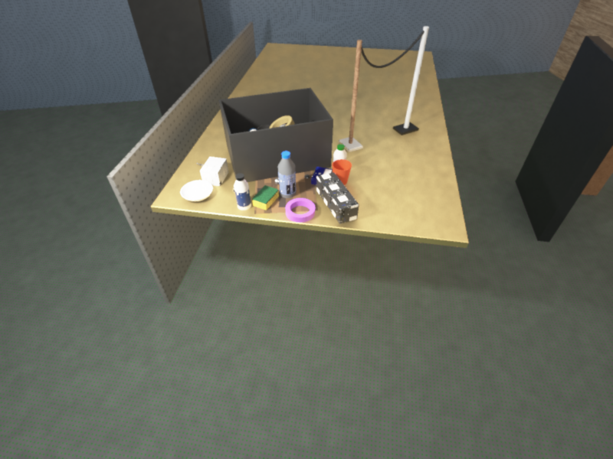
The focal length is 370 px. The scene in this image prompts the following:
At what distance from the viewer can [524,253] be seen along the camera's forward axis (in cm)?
209.8

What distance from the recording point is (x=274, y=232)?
87.64 inches

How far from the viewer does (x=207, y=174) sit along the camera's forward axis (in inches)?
57.34

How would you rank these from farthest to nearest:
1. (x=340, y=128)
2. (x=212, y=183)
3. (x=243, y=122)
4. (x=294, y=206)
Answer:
(x=340, y=128), (x=243, y=122), (x=212, y=183), (x=294, y=206)

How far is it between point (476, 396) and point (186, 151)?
1.72 metres

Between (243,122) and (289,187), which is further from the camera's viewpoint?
(243,122)

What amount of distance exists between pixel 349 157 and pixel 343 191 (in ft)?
1.12

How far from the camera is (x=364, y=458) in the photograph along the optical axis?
137.8 centimetres

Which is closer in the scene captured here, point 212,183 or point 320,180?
point 320,180

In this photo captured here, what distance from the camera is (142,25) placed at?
2.32 m

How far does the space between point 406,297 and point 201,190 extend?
113.1 centimetres

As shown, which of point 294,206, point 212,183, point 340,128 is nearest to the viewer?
point 294,206

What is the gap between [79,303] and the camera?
1.87 metres

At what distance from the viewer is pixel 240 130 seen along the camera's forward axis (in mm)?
1661

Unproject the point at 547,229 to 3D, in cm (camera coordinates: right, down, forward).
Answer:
(135.6, -0.2, 209.3)

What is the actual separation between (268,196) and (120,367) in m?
1.02

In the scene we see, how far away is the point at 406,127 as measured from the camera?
177.6cm

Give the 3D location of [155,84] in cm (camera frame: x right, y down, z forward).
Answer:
(-105.3, -101.0, 258.9)

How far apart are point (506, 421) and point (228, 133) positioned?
154.7cm

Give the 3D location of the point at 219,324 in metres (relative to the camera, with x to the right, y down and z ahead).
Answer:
(-0.417, 0.457, 1.783)

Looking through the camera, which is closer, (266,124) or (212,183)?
(212,183)

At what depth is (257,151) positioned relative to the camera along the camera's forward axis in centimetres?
142.3

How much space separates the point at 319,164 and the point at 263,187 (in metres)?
0.28
